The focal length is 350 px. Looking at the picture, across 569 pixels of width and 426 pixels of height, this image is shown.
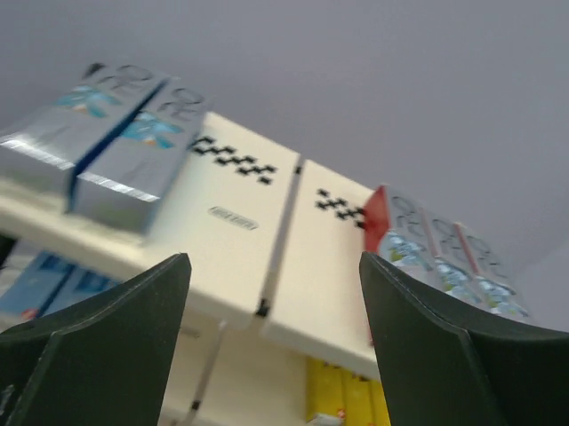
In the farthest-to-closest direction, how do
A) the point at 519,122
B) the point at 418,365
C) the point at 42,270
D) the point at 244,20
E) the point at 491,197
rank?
the point at 491,197, the point at 519,122, the point at 244,20, the point at 42,270, the point at 418,365

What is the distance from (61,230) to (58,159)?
0.046 m

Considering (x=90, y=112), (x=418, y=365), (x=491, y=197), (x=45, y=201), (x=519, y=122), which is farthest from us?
(x=491, y=197)

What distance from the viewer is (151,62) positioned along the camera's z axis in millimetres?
476

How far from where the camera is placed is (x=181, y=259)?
0.142 m

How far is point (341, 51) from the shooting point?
47.9cm

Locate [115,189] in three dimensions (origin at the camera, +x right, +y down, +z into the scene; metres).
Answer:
(-0.108, -0.017, 0.217)

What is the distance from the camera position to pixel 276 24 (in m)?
0.450

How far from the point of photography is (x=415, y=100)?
0.539 m

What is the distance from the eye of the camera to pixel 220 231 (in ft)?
0.942

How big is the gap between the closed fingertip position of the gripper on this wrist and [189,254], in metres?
0.126

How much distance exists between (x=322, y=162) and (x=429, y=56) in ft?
0.736

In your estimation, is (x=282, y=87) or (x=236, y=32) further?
(x=282, y=87)

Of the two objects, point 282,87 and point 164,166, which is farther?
point 282,87

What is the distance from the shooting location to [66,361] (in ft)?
0.228

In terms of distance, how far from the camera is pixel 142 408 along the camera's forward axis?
103mm

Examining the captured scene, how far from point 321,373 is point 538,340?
16.73 inches

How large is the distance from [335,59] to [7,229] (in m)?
0.428

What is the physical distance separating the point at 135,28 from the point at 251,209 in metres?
0.314

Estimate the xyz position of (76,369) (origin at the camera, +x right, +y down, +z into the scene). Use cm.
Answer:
(-4.4, 3.2, 7.2)

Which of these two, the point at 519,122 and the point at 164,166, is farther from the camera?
the point at 519,122

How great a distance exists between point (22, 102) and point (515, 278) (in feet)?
3.652

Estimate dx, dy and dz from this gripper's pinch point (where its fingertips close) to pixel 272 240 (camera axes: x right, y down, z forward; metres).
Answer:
(-0.006, 0.002, 0.154)

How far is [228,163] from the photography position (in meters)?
0.362

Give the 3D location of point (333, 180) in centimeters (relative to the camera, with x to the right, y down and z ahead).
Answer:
(5.7, -4.5, 42.4)

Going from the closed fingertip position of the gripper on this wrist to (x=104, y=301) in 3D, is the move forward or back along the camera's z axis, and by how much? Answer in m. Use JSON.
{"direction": "back", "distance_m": 0.055}

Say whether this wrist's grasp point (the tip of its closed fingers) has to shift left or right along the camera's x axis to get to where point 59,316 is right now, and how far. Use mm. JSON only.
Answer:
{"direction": "left", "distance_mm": 49}
